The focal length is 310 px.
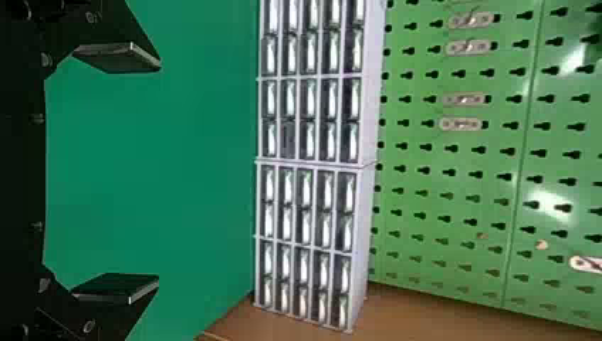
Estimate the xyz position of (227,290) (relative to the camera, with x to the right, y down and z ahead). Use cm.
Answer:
(-14.3, 22.6, 58.8)

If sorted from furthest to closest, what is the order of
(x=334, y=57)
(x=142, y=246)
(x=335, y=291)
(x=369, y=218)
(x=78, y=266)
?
1. (x=369, y=218)
2. (x=335, y=291)
3. (x=334, y=57)
4. (x=142, y=246)
5. (x=78, y=266)

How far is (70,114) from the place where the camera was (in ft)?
1.060

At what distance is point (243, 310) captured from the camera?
2.190 feet

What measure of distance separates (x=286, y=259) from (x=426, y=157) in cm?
36.5

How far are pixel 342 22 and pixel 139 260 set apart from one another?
19.50 inches

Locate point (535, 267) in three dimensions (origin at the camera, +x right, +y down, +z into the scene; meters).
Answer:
(0.454, 0.184, 0.589)

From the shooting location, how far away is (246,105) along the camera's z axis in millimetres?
597

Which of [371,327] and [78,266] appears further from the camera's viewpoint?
[371,327]

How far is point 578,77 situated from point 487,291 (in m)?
0.437

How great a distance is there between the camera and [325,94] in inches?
22.41

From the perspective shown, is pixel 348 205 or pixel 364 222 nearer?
pixel 348 205

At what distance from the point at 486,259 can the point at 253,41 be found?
0.642m

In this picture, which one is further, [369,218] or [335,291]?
[369,218]

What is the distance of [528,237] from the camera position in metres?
0.589

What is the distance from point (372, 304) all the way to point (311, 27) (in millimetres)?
597

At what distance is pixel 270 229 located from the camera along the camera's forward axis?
0.640m

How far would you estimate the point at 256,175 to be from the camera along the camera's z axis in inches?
25.29

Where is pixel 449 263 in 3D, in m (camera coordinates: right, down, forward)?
(0.315, 0.193, 0.654)

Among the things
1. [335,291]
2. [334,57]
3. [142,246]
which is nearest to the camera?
[142,246]

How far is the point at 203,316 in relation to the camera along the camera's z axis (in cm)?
52.8

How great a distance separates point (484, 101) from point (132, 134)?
2.039ft

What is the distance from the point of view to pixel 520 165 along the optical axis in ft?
1.908
